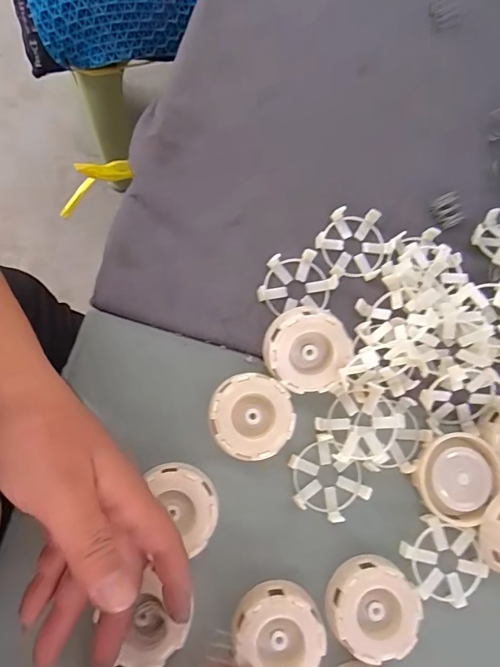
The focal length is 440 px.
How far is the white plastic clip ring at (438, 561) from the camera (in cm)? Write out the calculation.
Endpoints: (435, 515), (435, 599)
Actual span: about 6.0 cm
Apparent span = 599 - 515 = 84 px
Distance = focal length * actual span / apparent span = 440 * 6.0 / 84 = 31.4 cm
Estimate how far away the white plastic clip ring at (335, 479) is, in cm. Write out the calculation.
Endpoints: (290, 457), (344, 520)
Actual span: about 6.2 cm
Apparent span = sqrt((344 - 290)^2 + (520 - 457)^2) = 83 px
Distance = focal length * actual span / apparent span = 440 * 6.2 / 83 = 32.9 cm
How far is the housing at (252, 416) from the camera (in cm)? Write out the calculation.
Endpoints: (252, 372), (252, 461)
Actual span: about 6.6 cm
Apparent span = 461 - 372 = 89 px
Distance = focal length * actual span / apparent span = 440 * 6.6 / 89 = 32.6 cm
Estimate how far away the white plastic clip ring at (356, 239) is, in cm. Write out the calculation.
Endpoints: (345, 206), (345, 277)
Actual span: about 5.7 cm
Apparent span = 277 - 206 = 71 px
Distance = focal length * actual span / apparent span = 440 * 5.7 / 71 = 35.3 cm
